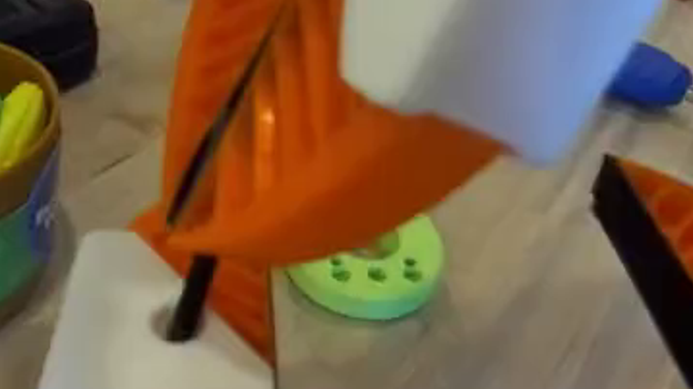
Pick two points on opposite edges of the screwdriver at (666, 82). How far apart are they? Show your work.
Actual size ≈ 3.9 cm
Edges: (658, 108), (675, 58)
Size in the image = √((675 - 658)² + (108 - 58)²) = 53 px
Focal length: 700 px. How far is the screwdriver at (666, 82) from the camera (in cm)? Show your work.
Depth = focal length · actual size / size in the image = 700 · 3.9 / 53 = 51.5 cm
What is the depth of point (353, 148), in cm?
11.3
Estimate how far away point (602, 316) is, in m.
0.39
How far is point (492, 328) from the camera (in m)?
0.37
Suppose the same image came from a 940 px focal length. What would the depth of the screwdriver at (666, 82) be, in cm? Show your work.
Depth = focal length · actual size / size in the image = 940 · 3.9 / 53 = 69.2 cm
